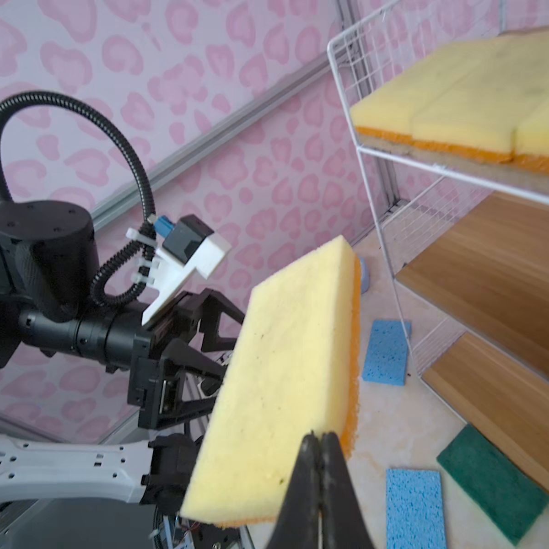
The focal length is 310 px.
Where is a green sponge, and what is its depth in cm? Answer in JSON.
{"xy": [510, 498], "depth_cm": 38.1}
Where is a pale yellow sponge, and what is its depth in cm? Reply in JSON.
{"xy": [288, 393], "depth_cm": 11.4}
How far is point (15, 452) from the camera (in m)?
0.385
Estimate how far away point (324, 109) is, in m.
0.736
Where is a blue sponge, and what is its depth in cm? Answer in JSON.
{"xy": [416, 523], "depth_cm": 40.5}
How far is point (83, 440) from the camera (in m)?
0.727
